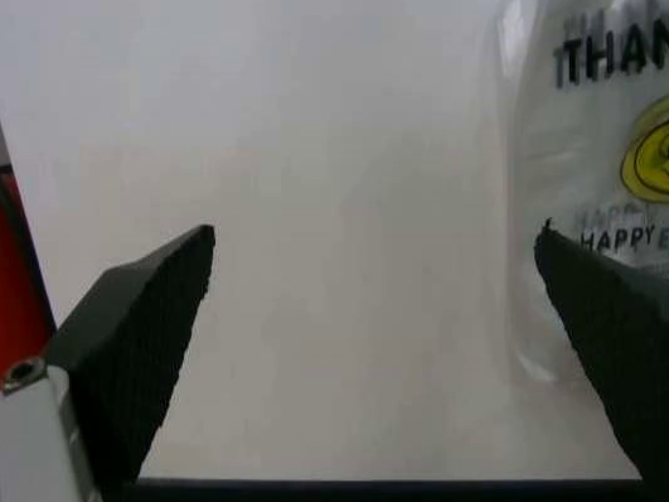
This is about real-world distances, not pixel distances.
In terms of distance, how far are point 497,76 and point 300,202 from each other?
243mm

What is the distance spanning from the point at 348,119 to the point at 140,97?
0.843 feet

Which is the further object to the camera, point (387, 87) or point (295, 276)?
point (295, 276)

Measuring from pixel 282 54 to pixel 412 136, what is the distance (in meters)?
0.161

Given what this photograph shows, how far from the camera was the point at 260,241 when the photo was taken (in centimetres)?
51.7

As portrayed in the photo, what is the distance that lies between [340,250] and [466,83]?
0.659ft

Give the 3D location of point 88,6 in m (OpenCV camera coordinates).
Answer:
(-0.292, -0.217, 0.481)

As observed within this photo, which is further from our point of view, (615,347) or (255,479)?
(255,479)

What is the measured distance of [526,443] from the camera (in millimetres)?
522

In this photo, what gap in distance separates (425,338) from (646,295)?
1.431ft

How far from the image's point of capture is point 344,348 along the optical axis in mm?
533

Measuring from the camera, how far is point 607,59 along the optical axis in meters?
0.381

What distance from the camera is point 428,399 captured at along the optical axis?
530mm

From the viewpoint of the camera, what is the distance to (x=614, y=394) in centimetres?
9.2

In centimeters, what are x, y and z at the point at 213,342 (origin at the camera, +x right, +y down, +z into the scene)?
(-16.5, 9.3, 56.4)

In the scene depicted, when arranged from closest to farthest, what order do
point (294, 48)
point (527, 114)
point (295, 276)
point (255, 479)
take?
1. point (527, 114)
2. point (294, 48)
3. point (295, 276)
4. point (255, 479)

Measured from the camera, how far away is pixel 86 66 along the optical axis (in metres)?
0.499

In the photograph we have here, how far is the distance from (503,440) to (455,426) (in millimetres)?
62

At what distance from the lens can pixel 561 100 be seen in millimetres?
395

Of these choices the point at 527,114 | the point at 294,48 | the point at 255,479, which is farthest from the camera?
the point at 255,479

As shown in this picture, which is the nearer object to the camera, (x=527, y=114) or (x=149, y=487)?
(x=527, y=114)

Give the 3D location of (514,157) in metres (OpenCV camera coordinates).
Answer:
(0.182, -0.071, 0.408)

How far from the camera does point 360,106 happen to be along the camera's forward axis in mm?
458
